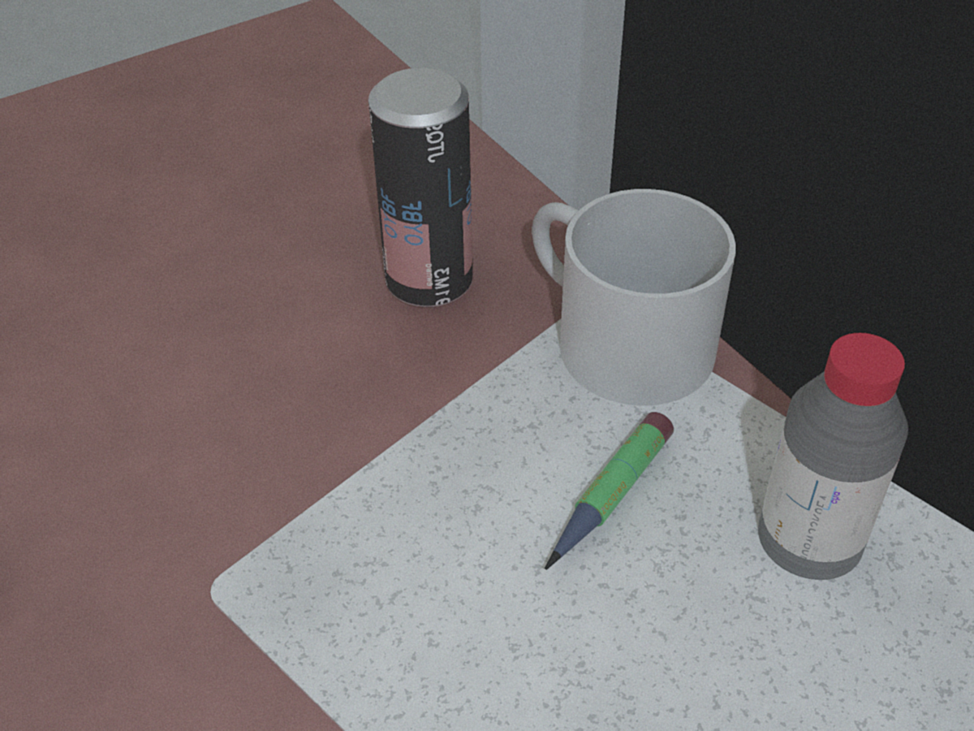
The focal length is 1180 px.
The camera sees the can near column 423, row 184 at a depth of sixty-three centimetres.
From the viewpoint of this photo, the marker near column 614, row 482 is fifty-eight centimetres away.
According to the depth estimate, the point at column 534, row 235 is sixty-seven centimetres from the camera.
